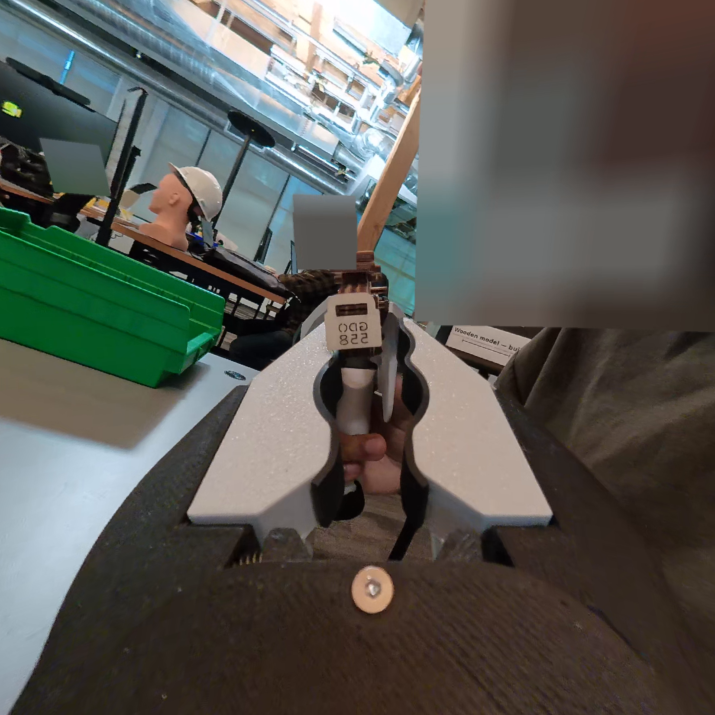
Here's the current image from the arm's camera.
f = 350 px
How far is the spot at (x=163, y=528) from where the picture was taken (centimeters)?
6.4 cm
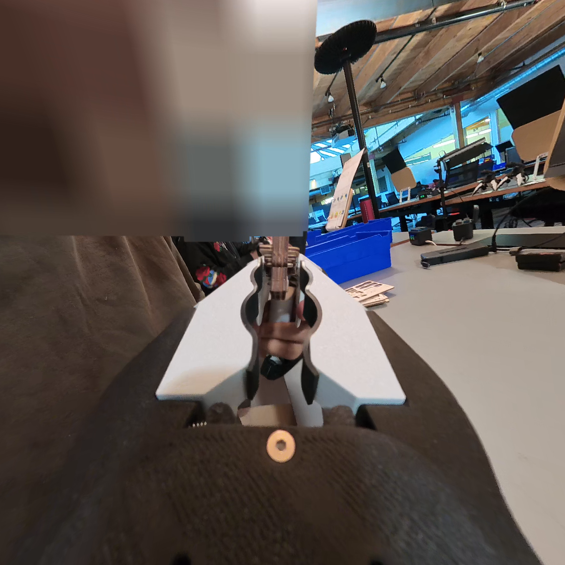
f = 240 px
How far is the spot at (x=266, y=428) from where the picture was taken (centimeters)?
5.3 cm
